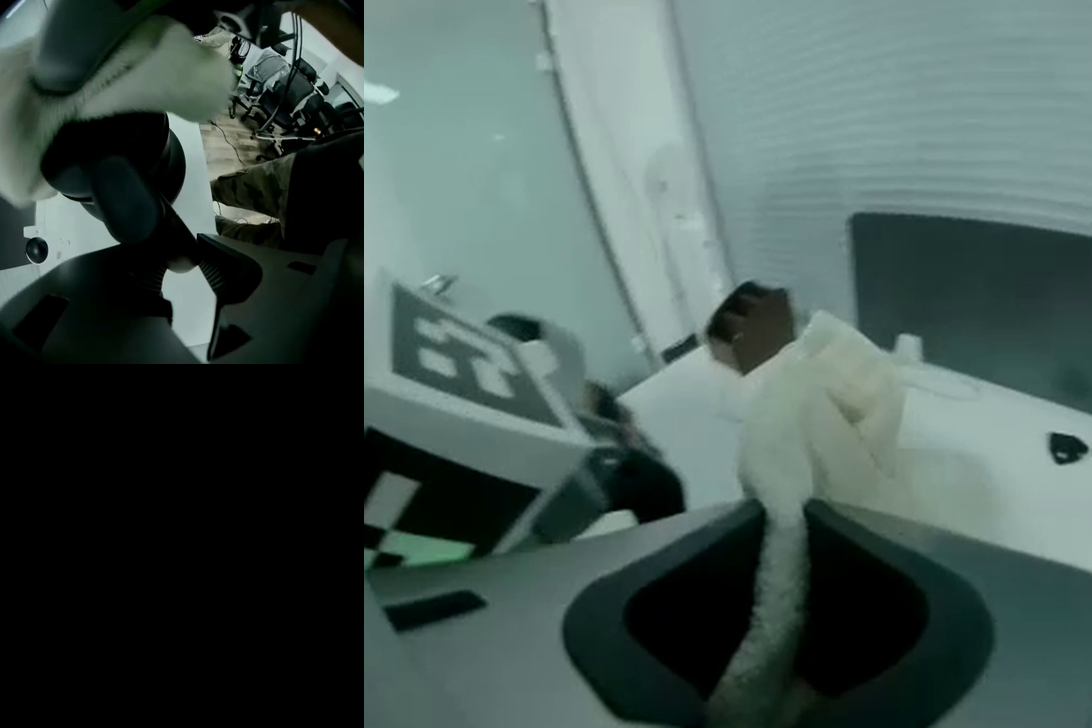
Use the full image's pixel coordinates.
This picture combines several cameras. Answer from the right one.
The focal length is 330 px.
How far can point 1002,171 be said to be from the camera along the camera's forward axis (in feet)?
0.94

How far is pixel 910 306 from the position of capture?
0.46m

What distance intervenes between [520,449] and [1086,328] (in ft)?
1.76

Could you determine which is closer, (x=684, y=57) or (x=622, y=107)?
(x=684, y=57)

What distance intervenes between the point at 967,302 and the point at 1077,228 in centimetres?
18.0

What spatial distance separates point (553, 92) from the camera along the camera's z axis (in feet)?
3.46

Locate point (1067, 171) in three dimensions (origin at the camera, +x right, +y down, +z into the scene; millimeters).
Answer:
(392, -225, 224)

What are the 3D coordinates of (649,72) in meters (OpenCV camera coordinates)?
(-0.416, -1.325, 1.195)

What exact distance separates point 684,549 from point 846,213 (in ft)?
1.81

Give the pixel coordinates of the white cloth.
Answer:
(811, 419)

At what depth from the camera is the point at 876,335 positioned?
0.54 metres

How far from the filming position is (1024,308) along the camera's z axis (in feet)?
1.06

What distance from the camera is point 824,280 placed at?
60.7 centimetres

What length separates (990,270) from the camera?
33.3 centimetres

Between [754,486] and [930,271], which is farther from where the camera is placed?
[930,271]

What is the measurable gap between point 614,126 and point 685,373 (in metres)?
1.29

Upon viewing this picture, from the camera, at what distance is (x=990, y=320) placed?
0.37m
